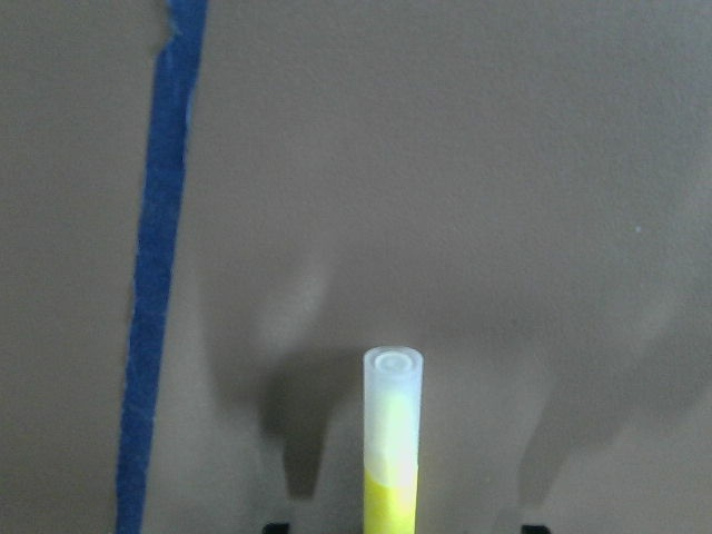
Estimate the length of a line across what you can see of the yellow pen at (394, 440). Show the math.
True size ~ 1.5 cm
Edge pixels: (364, 440), (418, 440)
Size in the image = 418 - 364 = 54 px
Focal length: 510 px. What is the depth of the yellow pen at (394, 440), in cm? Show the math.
Depth = focal length * true size / size in the image = 510 * 1.5 / 54 = 14.2 cm
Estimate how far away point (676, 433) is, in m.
0.150
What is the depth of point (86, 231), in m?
0.134
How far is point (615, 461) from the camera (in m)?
0.154
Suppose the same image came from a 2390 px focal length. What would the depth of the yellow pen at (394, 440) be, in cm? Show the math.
Depth = focal length * true size / size in the image = 2390 * 1.5 / 54 = 66.4 cm
